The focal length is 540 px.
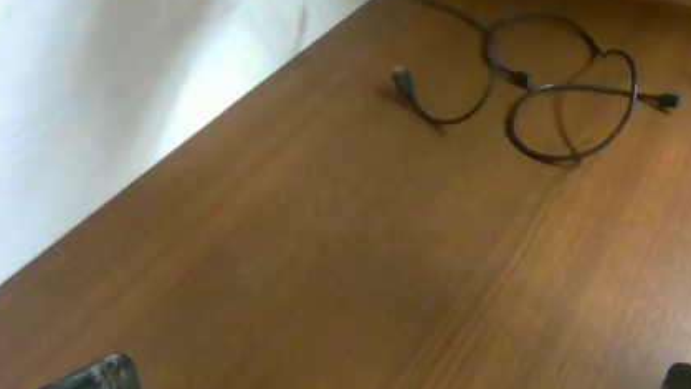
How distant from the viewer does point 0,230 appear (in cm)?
54.0

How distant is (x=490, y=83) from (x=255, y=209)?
0.339 m

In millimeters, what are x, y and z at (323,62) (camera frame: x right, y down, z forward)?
(-29, -187, 768)

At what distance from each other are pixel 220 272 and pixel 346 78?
1.081ft

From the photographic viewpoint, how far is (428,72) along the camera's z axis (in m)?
0.718

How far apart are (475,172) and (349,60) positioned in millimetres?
282

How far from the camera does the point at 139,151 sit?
0.632 metres

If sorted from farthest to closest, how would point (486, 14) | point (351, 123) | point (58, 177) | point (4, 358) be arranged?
point (486, 14) → point (351, 123) → point (58, 177) → point (4, 358)

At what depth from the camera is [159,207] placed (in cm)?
60.4

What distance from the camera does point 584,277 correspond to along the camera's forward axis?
1.523 ft

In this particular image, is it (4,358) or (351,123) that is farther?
(351,123)

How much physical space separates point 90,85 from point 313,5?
0.340 metres

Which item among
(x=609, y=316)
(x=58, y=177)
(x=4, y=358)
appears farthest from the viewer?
(x=58, y=177)

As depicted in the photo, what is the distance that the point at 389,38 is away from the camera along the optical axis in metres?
0.792

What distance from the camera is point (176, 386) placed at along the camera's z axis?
0.454m

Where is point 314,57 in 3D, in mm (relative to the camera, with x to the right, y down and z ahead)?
(-41, -196, 778)

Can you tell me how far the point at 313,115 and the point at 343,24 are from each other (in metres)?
0.225

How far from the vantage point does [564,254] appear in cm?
48.4

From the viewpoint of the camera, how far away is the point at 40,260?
57.3 centimetres

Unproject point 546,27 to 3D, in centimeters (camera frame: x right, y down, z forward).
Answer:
(29.7, -24.8, 76.5)

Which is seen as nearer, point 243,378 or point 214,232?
point 243,378

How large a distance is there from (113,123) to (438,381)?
42.3cm

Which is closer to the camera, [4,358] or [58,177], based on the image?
[4,358]
